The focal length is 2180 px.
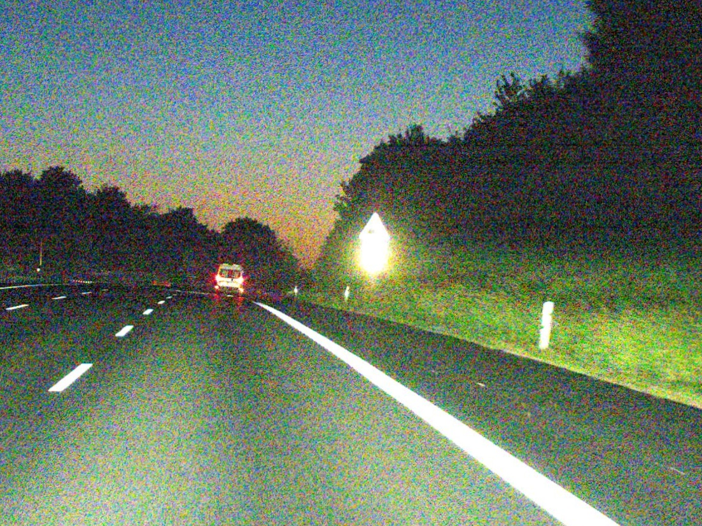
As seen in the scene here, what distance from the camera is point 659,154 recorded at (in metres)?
49.8

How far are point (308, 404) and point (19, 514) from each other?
9840 millimetres

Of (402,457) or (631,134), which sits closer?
(402,457)

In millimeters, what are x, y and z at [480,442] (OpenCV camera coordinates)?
(1075, 1478, 18100)

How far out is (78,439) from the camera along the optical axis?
58.3 feet

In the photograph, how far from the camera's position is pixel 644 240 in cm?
4777

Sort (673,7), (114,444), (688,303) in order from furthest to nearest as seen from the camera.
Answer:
(673,7) > (688,303) > (114,444)

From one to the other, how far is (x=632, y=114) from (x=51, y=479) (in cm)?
4254

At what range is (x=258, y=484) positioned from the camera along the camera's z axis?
14549mm

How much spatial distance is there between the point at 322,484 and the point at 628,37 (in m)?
48.7

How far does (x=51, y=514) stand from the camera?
12686mm

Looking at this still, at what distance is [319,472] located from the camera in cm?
1575

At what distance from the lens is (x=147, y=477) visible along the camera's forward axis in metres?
14.8

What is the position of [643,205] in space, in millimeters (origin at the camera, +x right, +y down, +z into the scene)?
(6606, -1299, 49738)

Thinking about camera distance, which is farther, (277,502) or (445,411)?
(445,411)

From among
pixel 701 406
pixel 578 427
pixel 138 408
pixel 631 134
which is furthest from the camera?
pixel 631 134

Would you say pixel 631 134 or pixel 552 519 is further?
pixel 631 134

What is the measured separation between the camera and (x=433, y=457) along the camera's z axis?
16.8m

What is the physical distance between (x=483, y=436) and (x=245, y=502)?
5.58 meters

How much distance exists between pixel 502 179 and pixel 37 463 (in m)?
55.2

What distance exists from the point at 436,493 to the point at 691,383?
12.9 meters

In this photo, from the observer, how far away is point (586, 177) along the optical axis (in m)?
57.6

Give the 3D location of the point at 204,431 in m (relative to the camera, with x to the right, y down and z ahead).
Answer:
(-1.26, 1.45, 18.78)
